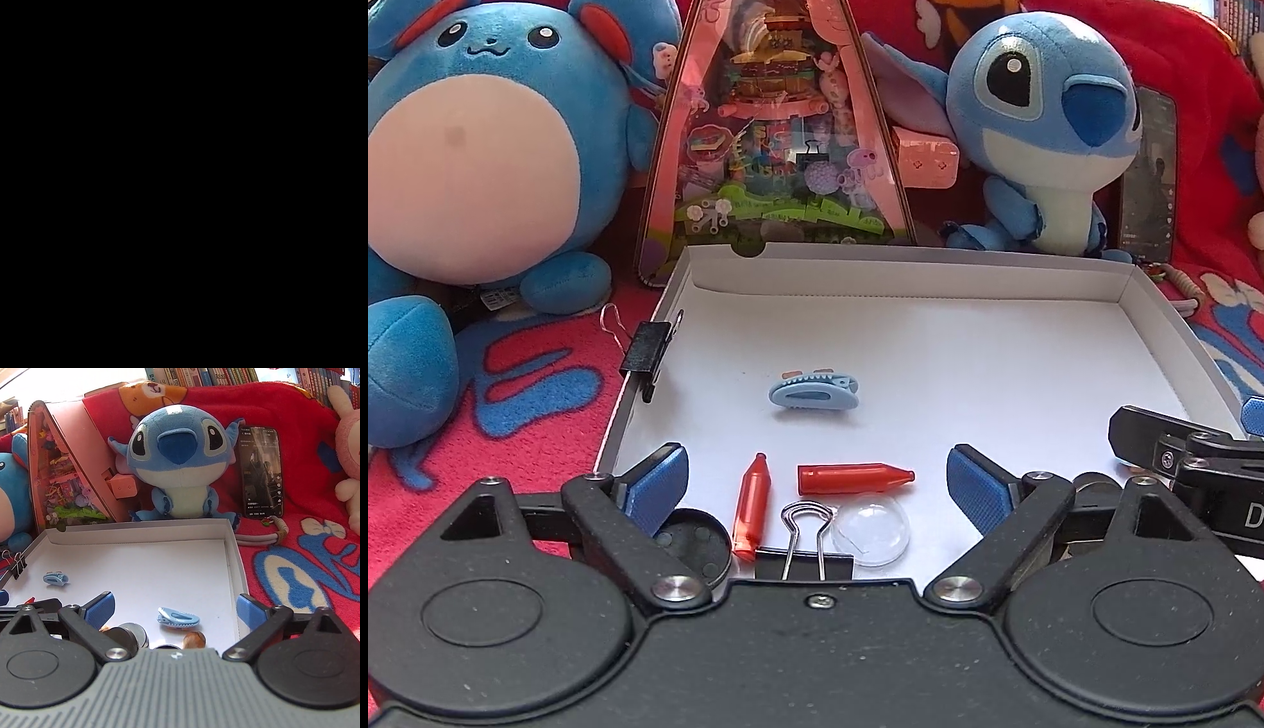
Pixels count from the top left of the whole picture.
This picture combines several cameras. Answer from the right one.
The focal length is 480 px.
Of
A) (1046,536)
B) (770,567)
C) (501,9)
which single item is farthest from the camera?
(501,9)

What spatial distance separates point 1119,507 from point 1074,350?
0.668ft

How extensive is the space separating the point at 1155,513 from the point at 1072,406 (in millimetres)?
161

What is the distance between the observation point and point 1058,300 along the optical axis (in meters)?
0.29

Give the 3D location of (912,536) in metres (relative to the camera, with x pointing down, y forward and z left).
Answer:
(0.068, 0.176, -0.038)

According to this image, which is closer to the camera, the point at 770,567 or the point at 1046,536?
the point at 1046,536

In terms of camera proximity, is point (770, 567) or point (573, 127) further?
point (573, 127)

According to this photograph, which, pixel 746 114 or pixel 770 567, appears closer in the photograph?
pixel 770 567

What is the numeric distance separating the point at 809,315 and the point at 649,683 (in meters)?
0.24

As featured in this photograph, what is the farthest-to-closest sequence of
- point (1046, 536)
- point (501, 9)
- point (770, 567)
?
point (501, 9)
point (770, 567)
point (1046, 536)

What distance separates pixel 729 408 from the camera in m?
0.22

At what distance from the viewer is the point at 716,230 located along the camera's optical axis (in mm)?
280

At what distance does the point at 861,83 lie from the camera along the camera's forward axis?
8.48 inches

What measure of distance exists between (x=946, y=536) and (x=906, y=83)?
0.28 metres

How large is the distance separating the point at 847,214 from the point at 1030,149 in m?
0.12

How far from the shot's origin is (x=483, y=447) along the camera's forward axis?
19.0 centimetres

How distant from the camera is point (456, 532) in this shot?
2.74 inches

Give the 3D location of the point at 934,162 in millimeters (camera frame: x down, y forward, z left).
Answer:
(-128, 279, -76)

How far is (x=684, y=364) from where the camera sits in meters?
0.24

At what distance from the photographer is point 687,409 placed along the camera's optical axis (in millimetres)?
217

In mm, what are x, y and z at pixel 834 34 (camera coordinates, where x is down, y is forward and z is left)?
(-164, 197, -9)

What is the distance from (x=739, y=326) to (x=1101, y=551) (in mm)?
224

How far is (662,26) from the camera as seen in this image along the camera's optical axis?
0.21 meters
